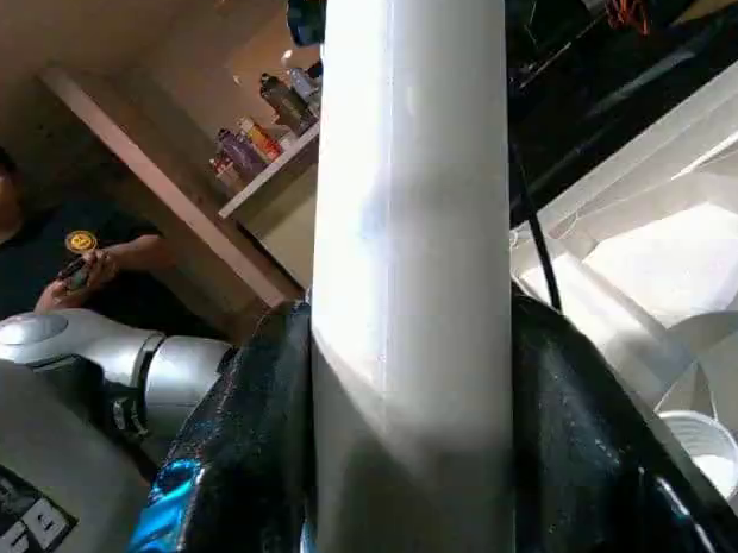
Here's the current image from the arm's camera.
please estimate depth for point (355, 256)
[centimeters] Roughly 8.9 cm
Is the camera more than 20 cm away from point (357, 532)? No
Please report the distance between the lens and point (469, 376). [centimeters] Roughly 8.3 cm
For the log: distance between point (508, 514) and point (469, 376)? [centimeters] Roughly 2.6 cm
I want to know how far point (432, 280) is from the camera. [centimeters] Roughly 8.5 cm
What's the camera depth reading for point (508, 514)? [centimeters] Roughly 8.4 cm
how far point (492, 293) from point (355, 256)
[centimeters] Roughly 2.6 cm
